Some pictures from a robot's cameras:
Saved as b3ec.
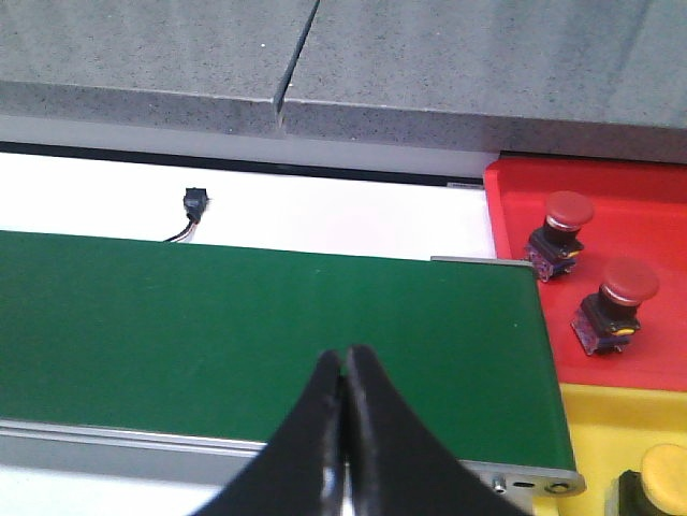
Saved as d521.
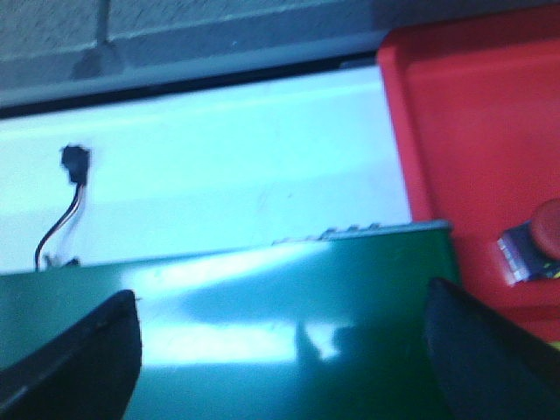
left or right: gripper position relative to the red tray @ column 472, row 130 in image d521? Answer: left
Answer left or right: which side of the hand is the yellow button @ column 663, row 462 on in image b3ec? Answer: right
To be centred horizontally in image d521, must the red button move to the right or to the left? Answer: left
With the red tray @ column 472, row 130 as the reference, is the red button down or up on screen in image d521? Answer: down
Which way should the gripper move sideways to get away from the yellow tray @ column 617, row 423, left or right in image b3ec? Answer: left
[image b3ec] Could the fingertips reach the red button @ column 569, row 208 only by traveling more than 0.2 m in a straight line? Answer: yes
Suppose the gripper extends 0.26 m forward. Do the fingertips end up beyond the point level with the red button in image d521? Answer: yes
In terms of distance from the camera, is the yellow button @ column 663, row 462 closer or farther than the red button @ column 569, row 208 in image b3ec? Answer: closer
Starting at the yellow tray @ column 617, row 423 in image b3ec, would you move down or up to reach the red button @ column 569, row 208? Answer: up
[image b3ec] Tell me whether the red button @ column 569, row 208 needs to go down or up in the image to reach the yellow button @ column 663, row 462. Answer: down
